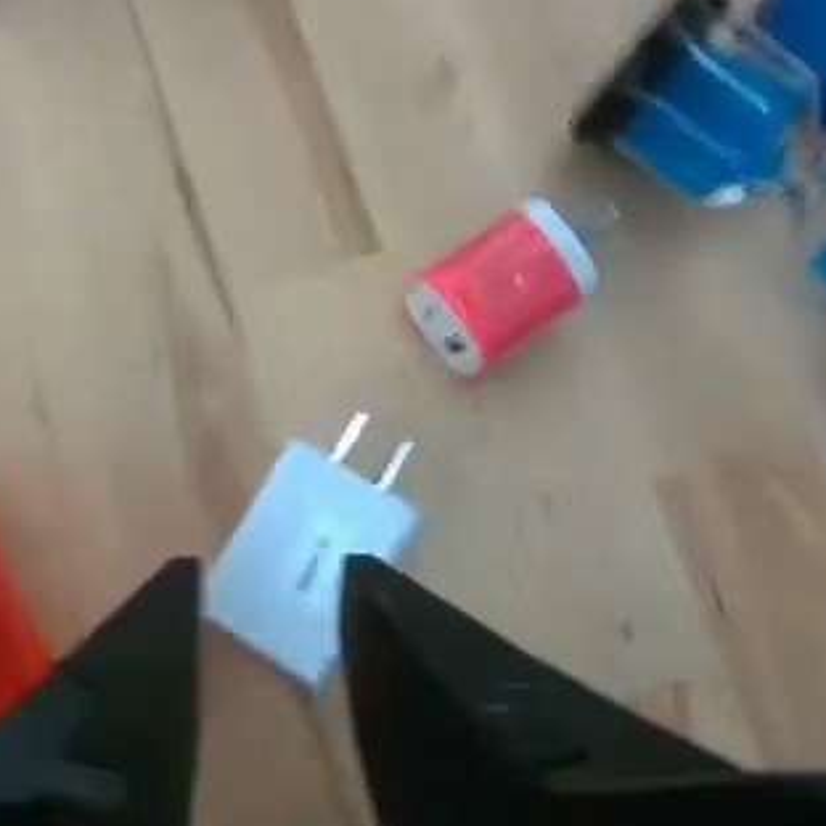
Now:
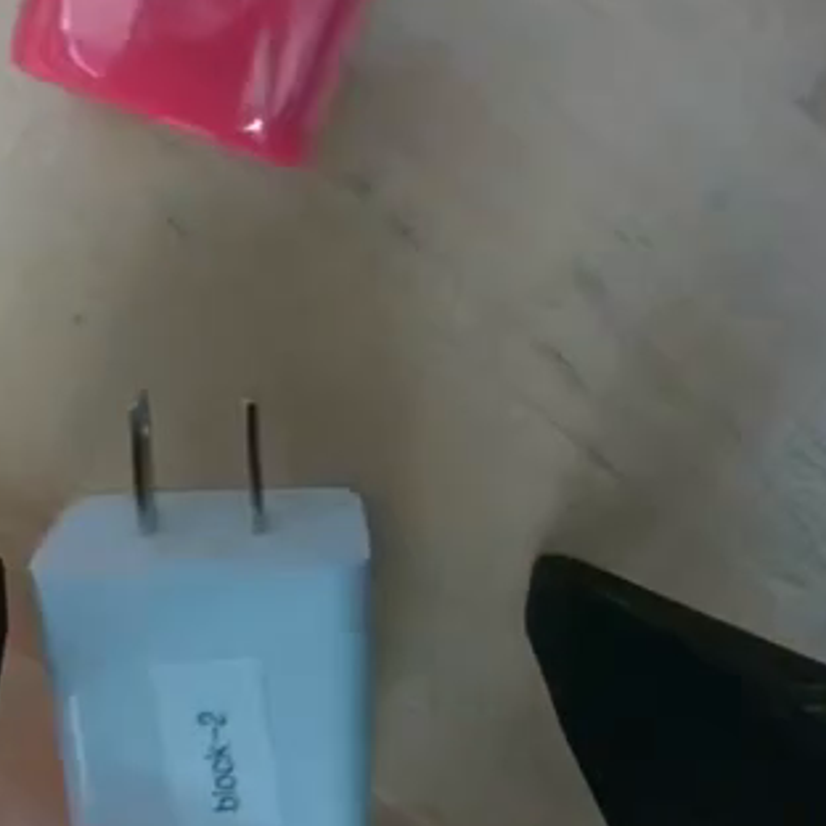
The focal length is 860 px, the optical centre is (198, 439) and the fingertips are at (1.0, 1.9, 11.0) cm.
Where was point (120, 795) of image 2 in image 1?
[254, 552]
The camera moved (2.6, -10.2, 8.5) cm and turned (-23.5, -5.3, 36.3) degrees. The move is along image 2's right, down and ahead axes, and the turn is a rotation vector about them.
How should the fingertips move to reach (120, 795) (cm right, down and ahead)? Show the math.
Same point in image 1: (254, 552)
Lens distortion: small
Corrected for the turn = (254, 552) rotated by (23.5, 5.3, -36.3) degrees = (280, 130)
Disparity in y = 130 - 795 = -665 px
Pixels from centre = 130 - 439 = -309 px
Depth = (focal length × move down - pixels from centre × move ahead) / disparity = (860 × (-10.2) - (-309) × 8.5) / (-665) = (-8772 - (-2626.5)) / (-665) = -6145.5 / (-665) = 9.2 cm
Right of the camera = (x - centre x) × depth / focal length = (120 - 198) × 9.2 / 860 = -0.8 cm
Down from the camera = (y - centre y) × depth / focal length = (795 - 439) × 9.2 / 860 = 3.8 cm
From the fingertips = (right, down, depth) - fingertips = (-0.8, 3.8, 9.2) - (1.0, 1.9, 11.0) = (-1.8, 1.9, -1.8) cm
If I closed now, would that point be between the fingertips? maybe
